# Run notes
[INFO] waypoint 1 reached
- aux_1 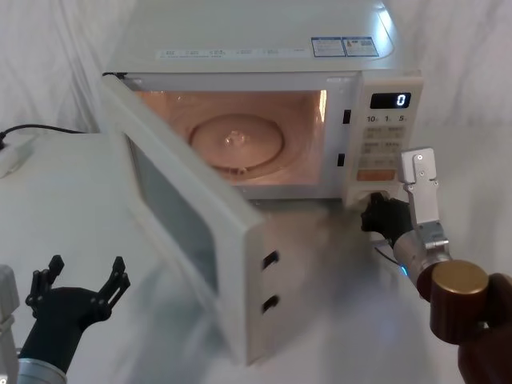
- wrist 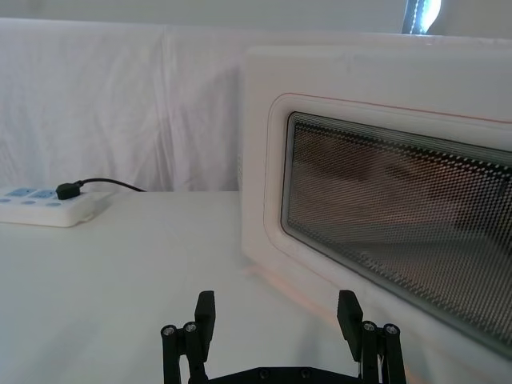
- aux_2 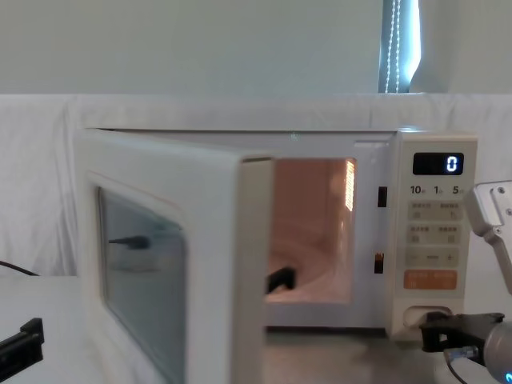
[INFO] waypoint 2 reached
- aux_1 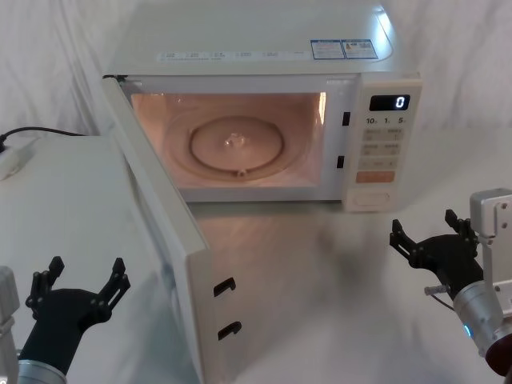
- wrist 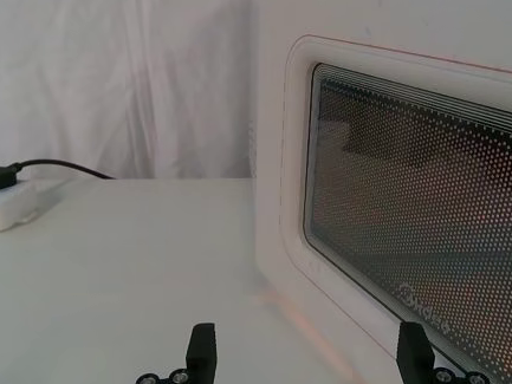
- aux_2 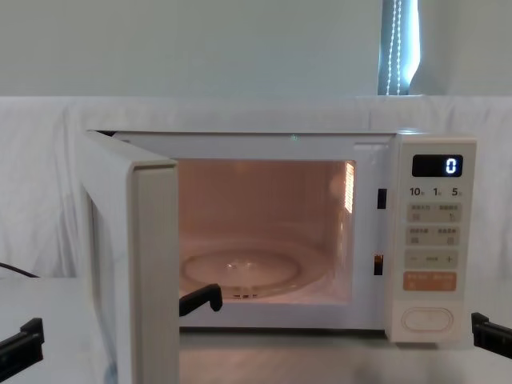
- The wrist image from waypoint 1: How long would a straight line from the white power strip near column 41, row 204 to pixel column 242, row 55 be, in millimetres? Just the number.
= 429
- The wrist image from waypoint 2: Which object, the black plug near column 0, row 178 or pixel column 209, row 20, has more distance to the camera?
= pixel column 209, row 20
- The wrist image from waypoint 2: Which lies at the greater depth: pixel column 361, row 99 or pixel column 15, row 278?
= pixel column 15, row 278
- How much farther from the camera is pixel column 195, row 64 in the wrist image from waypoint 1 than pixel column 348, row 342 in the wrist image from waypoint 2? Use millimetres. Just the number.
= 302
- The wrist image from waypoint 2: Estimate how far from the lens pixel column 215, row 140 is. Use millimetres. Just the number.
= 680
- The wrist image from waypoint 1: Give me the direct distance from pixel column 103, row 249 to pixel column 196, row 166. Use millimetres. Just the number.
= 295
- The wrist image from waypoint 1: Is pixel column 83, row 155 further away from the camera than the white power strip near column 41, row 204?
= Yep
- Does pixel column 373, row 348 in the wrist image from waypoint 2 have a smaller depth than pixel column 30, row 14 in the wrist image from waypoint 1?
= Yep
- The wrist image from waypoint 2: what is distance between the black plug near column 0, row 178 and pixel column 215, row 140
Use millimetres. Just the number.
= 280
